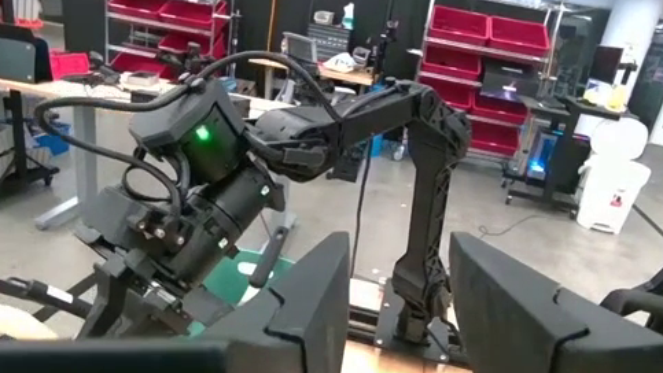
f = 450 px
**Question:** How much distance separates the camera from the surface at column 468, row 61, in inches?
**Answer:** 163.3 inches.

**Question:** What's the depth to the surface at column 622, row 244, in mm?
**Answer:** 3353 millimeters.

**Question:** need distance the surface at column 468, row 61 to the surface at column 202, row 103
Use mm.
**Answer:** 4215 millimeters.

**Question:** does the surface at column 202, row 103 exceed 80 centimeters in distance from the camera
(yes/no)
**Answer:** No.

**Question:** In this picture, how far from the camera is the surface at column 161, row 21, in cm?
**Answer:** 463.4 centimeters.

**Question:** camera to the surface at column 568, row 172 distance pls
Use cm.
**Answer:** 361.5 centimeters.

